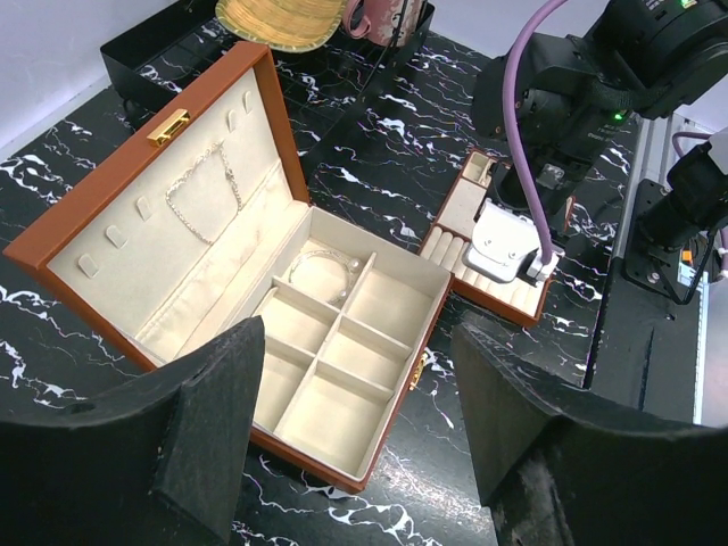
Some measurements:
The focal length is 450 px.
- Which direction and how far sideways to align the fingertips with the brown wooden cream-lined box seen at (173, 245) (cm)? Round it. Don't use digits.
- fifteen centimetres left
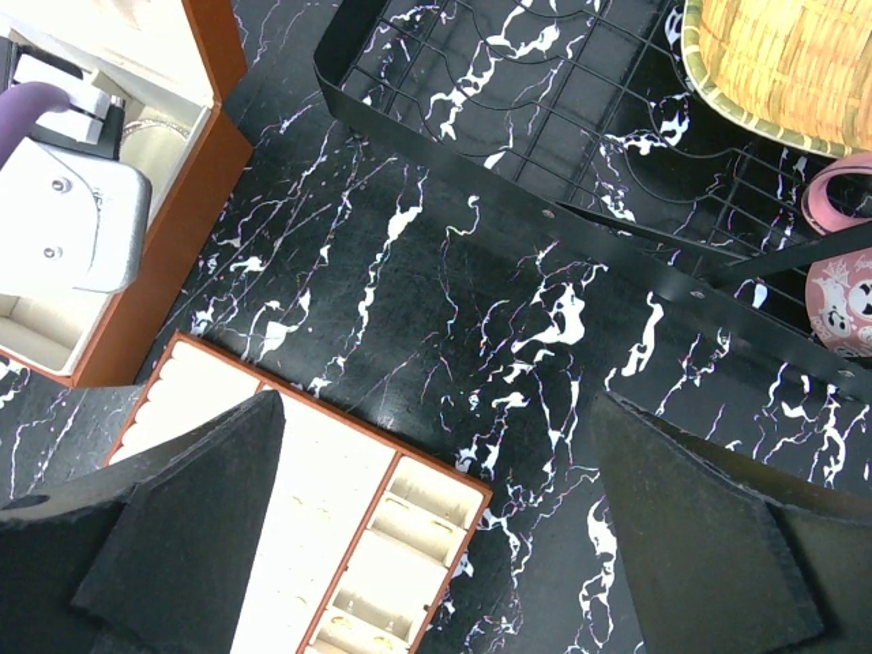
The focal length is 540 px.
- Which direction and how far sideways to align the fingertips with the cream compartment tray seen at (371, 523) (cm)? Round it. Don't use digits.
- four centimetres left
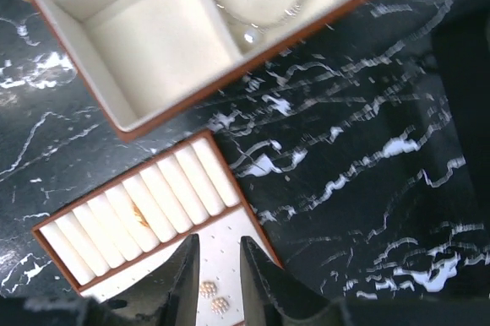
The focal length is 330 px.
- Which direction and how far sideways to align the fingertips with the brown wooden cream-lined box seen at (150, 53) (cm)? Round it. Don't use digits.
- five centimetres left
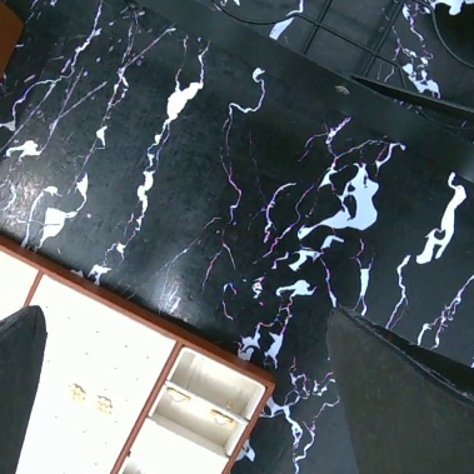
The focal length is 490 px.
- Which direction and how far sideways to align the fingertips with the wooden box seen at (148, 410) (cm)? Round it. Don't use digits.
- two centimetres left
